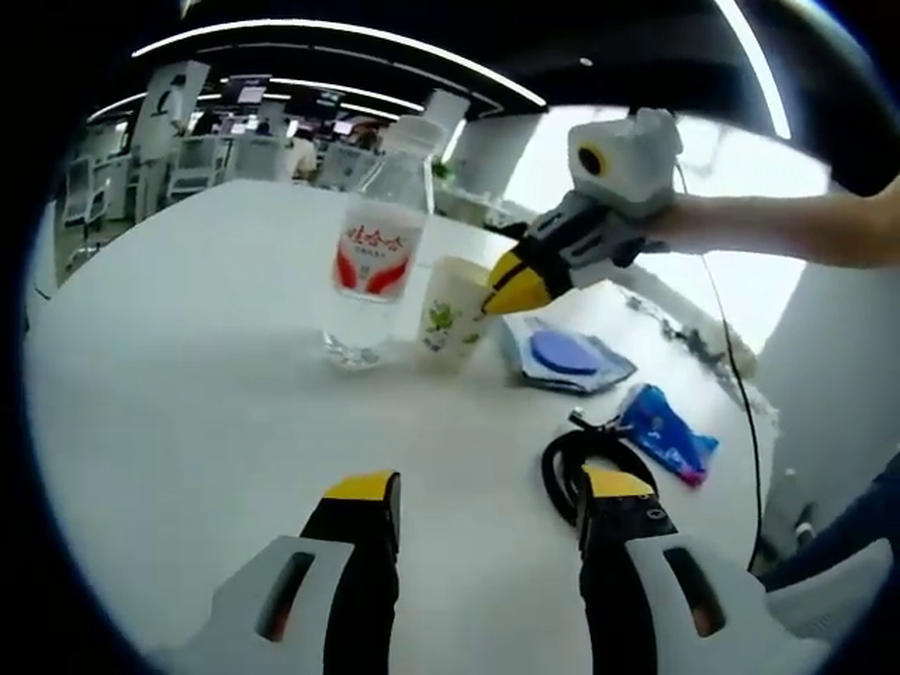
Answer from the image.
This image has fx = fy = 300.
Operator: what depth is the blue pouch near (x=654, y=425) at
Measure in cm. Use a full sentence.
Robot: The blue pouch near (x=654, y=425) lies at roughly 29.1 centimetres from the camera.
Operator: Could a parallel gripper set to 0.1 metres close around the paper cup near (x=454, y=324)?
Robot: Yes.
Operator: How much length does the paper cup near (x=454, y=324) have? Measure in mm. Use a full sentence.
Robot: The estimated length of the paper cup near (x=454, y=324) is 93 millimetres.
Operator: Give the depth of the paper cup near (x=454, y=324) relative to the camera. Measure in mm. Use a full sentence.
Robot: The camera is separated from the paper cup near (x=454, y=324) by 230 millimetres.
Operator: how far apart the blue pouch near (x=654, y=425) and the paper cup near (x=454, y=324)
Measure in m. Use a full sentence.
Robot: The direct distance between the blue pouch near (x=654, y=425) and the paper cup near (x=454, y=324) works out to 0.252 metres.
